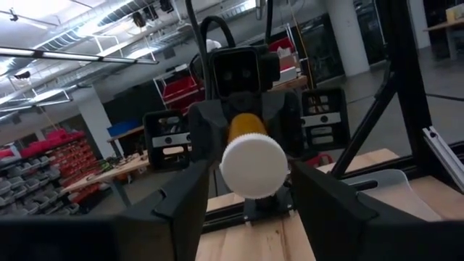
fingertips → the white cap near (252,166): 2.0 cm.
